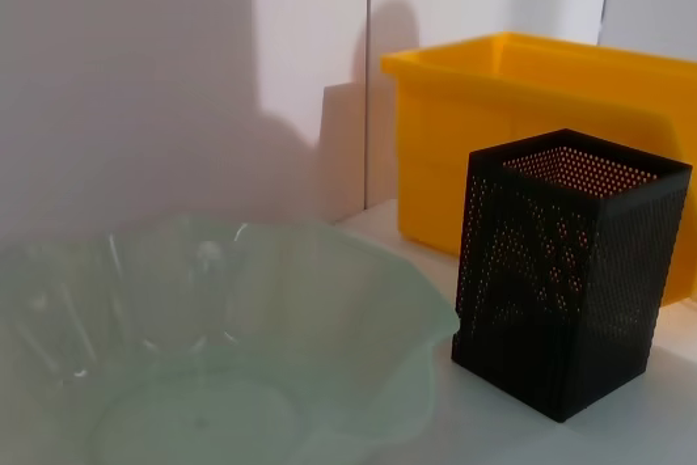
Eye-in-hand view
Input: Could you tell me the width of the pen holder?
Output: 3.8 inches.
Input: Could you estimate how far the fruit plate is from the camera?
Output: 15.0 inches.
